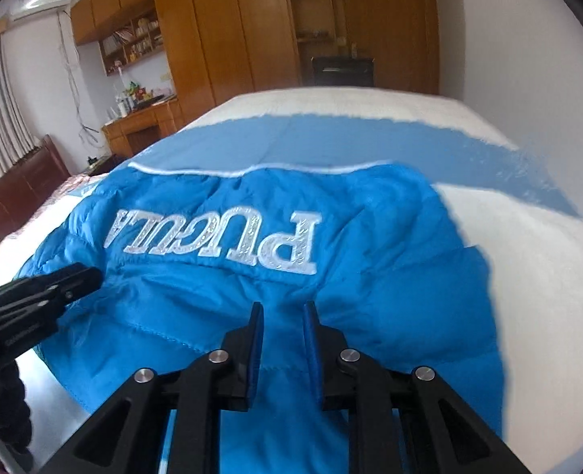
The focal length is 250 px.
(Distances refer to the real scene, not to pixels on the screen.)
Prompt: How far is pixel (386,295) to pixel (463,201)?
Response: 21.5 cm

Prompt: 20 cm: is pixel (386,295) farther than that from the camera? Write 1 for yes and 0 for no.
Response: 0

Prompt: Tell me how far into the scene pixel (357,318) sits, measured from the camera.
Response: 13.0 cm

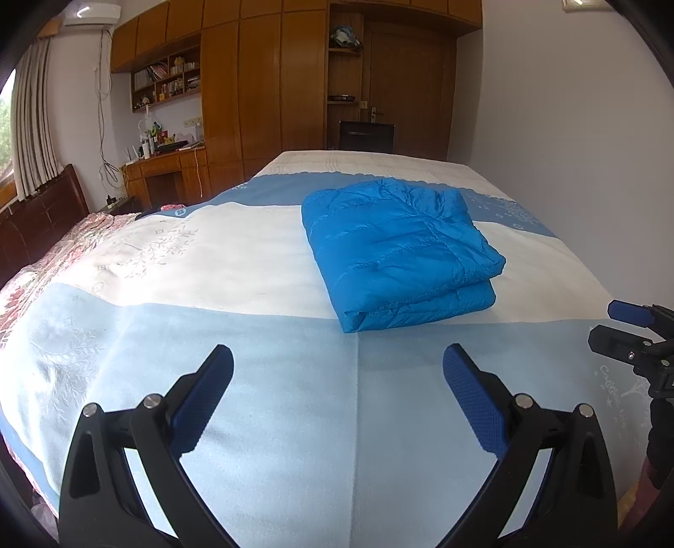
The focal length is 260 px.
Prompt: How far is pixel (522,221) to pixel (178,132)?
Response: 323.7 cm

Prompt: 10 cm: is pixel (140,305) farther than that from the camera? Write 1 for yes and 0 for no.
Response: 1

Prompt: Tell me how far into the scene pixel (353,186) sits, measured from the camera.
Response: 40.6 cm

